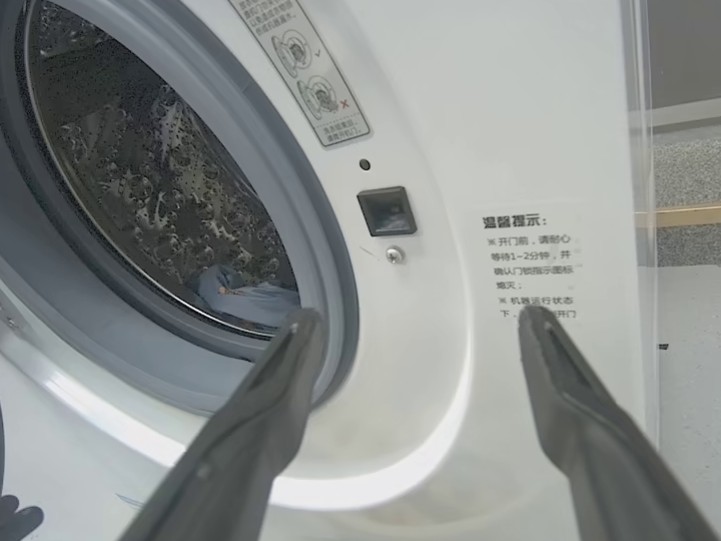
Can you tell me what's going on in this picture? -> A two-fingered gripper is in front of a white front-loading washing machine with its drum opening exposed, and some bluish fabric lies inside.
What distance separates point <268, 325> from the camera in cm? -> 45.5
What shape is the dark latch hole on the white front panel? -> It is roughly square with slightly rounded corners.
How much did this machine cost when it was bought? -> I can't tell its price from the photo.
